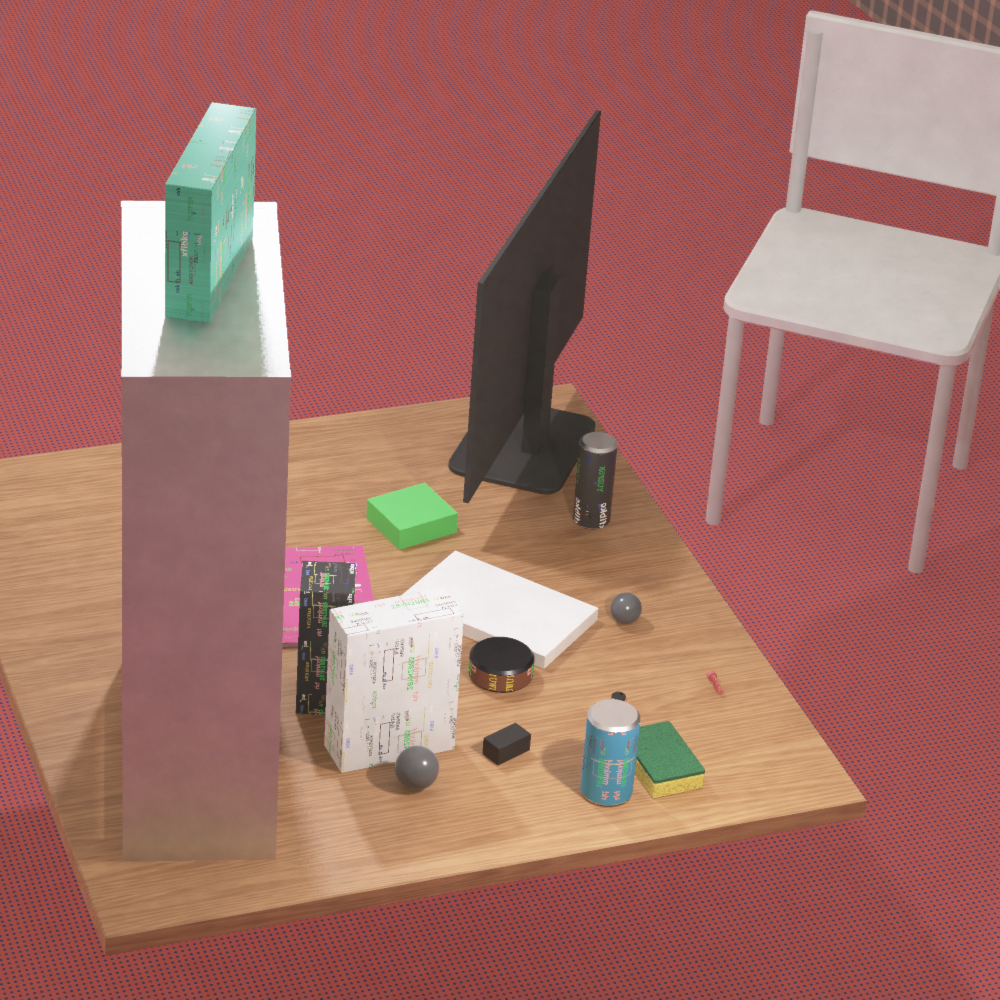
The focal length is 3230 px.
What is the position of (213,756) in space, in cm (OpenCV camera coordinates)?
(-33.6, 30.1, 378.6)

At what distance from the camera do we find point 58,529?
14.585 feet

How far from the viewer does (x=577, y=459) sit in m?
4.672

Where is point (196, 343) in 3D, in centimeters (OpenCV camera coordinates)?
(-33.5, -17.3, 356.1)

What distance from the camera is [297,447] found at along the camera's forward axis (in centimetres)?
466.1

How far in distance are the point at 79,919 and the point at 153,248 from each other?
147.8 centimetres

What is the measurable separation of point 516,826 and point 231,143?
932mm

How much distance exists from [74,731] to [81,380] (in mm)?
2189

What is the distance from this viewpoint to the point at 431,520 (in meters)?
4.462

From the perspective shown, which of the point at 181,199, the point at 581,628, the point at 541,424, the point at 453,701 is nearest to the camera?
the point at 181,199

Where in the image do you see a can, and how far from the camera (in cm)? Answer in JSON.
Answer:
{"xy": [610, 752], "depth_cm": 395.6}

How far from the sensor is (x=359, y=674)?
3.954 meters

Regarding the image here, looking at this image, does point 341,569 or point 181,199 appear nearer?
point 181,199

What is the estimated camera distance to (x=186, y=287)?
3580 millimetres

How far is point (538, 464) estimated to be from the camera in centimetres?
464.4

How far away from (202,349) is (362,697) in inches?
24.02

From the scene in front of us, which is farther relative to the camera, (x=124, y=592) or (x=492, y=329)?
(x=492, y=329)

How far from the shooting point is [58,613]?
427.9cm
